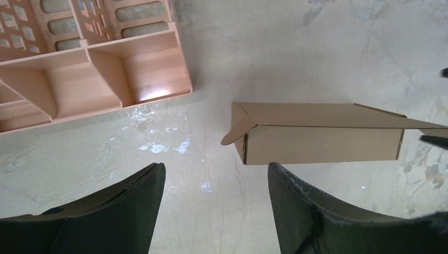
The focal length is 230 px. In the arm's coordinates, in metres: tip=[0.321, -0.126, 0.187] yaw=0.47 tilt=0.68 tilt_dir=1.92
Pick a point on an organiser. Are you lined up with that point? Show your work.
Organiser: pixel (120, 72)
Going straight down, the gripper lands at: (208, 128)
Error right in the image ≈ -0.107 m
Error up in the image ≈ 0.072 m
Image right, in the arm's axes = (cos(yaw), sin(yaw)) = (cos(0.47), sin(0.47)) = (0.892, 0.453)
Image up, in the arm's axes = (-sin(yaw), cos(yaw)) = (-0.453, 0.892)
Move = error right · image right + error up · image up = -0.107 · (0.892, 0.453) + 0.072 · (-0.453, 0.892) = (-0.128, 0.016) m
New position = tip + move = (0.321, -0.126) + (-0.128, 0.016) = (0.193, -0.110) m
Length of the move = √((-0.128)² + 0.016²) = 0.129 m
Lined up (within 0.02 m)? 0.129 ≥ 0.02, so no
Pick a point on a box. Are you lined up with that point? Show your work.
Box: pixel (282, 133)
Going straight down, the gripper lands at: (208, 128)
Error right in the image ≈ 0.072 m
Error up in the image ≈ 0.008 m, ignoring height (the point only appears below the landing spot because of the viewpoint)
Image right, in the arm's axes = (cos(yaw), sin(yaw)) = (cos(0.47), sin(0.47)) = (0.892, 0.453)
Image up, in the arm's axes = (-sin(yaw), cos(yaw)) = (-0.453, 0.892)
Move = error right · image right + error up · image up = 0.072 · (0.892, 0.453) + 0.008 · (-0.453, 0.892) = (0.061, 0.040) m
New position = tip + move = (0.321, -0.126) + (0.061, 0.040) = (0.382, -0.086) m
Length of the move = √(0.061² + 0.040²) = 0.073 m
Lined up (within 0.02 m)? 0.073 ≥ 0.02, so no
